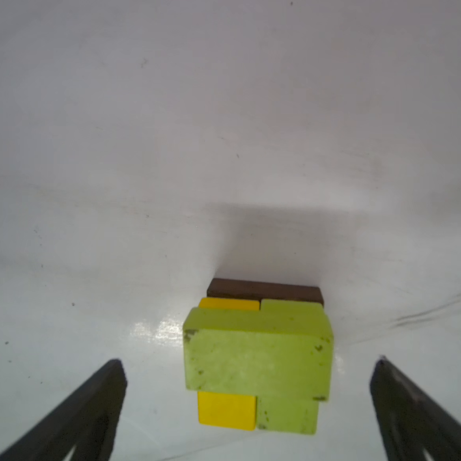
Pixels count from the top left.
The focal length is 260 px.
### Suppose the photo is turned upside down. Does the yellow block at (222, 409) end up nearer the top than the brown block at (222, 288)?
yes

### Cropping in from just one edge, from which edge, top or bottom, would the brown block at (222, 288) survive longer than the yellow block at (222, 409)?
bottom

